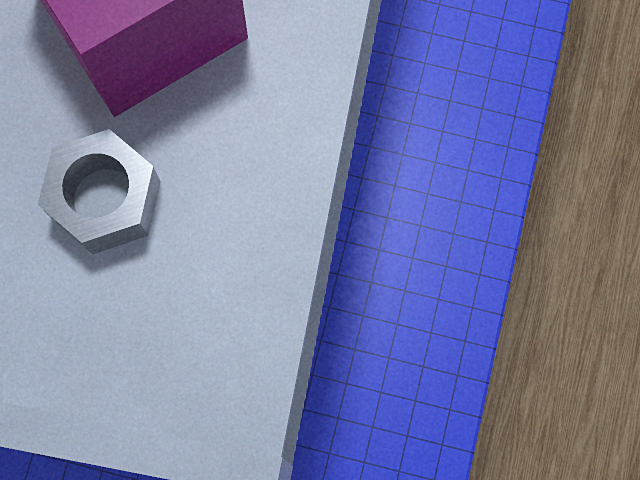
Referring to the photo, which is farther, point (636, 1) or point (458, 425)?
point (636, 1)

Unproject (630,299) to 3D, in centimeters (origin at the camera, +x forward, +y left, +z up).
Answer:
(136.9, -40.3, -7.7)

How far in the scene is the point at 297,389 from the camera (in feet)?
1.927

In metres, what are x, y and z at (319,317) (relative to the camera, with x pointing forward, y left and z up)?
(0.596, 0.000, -0.044)

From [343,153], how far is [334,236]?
0.165 feet

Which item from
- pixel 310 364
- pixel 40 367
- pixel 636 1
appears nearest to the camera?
pixel 40 367

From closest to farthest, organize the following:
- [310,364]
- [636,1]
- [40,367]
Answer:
1. [40,367]
2. [310,364]
3. [636,1]

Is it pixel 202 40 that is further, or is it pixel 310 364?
pixel 310 364

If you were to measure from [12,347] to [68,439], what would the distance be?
41mm

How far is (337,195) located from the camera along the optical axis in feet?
2.010

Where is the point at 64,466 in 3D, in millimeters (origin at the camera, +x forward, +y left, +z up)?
(592, 144, -127)

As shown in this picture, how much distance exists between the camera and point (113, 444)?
0.387 metres

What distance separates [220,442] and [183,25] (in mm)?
153

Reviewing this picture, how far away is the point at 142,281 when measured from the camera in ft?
1.318

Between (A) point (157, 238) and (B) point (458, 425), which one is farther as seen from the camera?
(B) point (458, 425)

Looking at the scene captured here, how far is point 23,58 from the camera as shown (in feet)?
1.384

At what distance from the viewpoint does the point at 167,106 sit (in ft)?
1.371

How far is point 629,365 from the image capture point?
4.429 feet

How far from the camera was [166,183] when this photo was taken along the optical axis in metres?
0.411

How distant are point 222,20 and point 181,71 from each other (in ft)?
0.100

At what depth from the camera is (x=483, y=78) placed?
64.6cm

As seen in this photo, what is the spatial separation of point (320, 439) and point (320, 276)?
9.2 centimetres

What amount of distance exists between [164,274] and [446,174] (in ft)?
0.892
